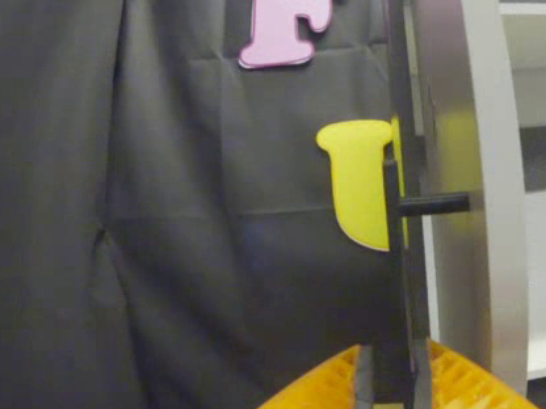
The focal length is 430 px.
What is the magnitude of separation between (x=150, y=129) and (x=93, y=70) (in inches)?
8.67

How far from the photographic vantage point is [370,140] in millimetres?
836

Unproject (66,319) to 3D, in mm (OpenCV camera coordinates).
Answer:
(-435, 276, 762)

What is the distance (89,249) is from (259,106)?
52.1cm

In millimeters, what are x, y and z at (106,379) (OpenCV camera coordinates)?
(-392, 446, 814)

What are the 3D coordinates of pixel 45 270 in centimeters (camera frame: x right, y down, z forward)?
(-45.7, 16.3, 73.9)

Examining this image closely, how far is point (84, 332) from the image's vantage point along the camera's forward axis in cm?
79.9

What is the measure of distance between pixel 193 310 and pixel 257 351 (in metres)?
0.177

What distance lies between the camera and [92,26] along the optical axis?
892mm

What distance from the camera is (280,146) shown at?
878mm

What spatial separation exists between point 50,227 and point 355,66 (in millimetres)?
753

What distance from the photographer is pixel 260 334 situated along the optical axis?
0.908 metres

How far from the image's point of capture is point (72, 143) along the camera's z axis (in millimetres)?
848

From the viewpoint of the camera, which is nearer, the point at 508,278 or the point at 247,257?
the point at 508,278

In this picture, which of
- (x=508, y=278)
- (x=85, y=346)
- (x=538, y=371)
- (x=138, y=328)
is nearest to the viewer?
(x=508, y=278)

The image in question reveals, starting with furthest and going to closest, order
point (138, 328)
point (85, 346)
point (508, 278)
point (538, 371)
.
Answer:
point (138, 328)
point (85, 346)
point (538, 371)
point (508, 278)

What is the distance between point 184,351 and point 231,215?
15.34 inches

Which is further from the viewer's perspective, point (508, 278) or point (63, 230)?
point (63, 230)

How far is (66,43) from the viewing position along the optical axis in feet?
2.675

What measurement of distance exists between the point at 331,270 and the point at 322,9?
66.9 centimetres

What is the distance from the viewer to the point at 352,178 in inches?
33.39

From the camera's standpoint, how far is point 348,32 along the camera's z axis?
2.840 ft

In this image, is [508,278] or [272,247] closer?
[508,278]
